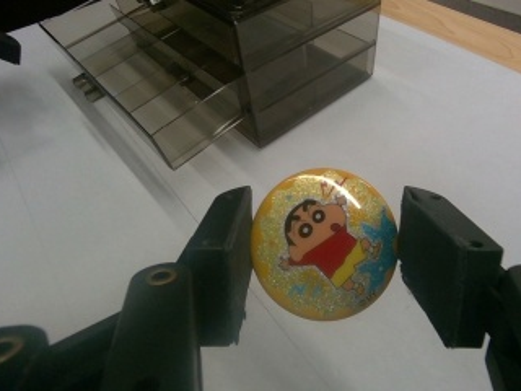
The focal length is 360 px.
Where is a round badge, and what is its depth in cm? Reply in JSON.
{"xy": [323, 233], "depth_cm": 8.5}
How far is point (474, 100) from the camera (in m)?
0.297
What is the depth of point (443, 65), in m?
0.329
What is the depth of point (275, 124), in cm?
27.5
